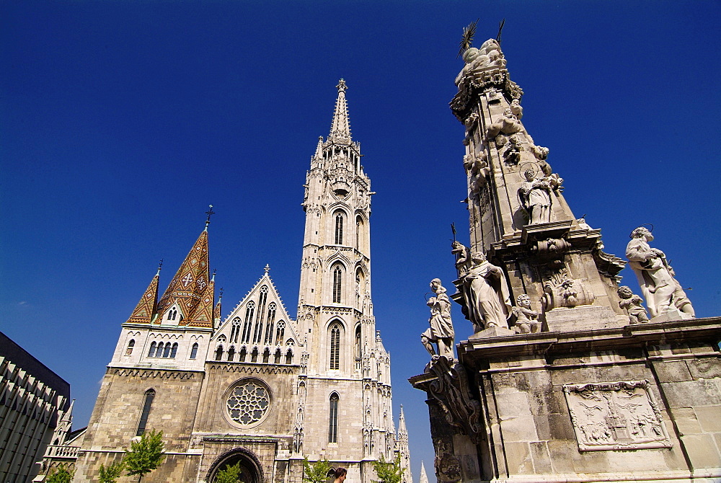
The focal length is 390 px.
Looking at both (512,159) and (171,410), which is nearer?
(512,159)

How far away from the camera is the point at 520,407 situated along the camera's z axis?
14.4 feet

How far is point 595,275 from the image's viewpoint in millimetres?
5406

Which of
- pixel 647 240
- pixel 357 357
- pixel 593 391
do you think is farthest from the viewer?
pixel 357 357

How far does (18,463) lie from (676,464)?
3102 centimetres

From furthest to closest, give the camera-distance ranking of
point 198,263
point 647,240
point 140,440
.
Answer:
point 198,263
point 140,440
point 647,240

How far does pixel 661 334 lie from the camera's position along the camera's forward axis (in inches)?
169

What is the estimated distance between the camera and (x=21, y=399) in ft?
74.1

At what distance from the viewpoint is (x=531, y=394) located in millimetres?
4430

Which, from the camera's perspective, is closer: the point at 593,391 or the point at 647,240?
the point at 593,391

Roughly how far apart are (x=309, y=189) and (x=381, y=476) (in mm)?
23389

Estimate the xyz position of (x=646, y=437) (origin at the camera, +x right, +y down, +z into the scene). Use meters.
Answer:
(2.98, 2.04, 4.08)

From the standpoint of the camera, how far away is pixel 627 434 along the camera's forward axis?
412cm

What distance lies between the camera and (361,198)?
3672 centimetres

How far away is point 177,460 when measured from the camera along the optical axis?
21.9 metres

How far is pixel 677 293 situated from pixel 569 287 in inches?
46.1

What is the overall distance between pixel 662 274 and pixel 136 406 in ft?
87.7

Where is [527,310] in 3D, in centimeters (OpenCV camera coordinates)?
(223, 92, 523)

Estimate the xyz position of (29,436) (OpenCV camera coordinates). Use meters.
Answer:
(-19.93, 11.76, 23.61)

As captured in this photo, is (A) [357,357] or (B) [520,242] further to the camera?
(A) [357,357]

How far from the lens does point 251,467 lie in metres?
22.6

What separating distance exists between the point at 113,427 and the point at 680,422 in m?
27.1

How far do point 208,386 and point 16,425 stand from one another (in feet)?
33.5
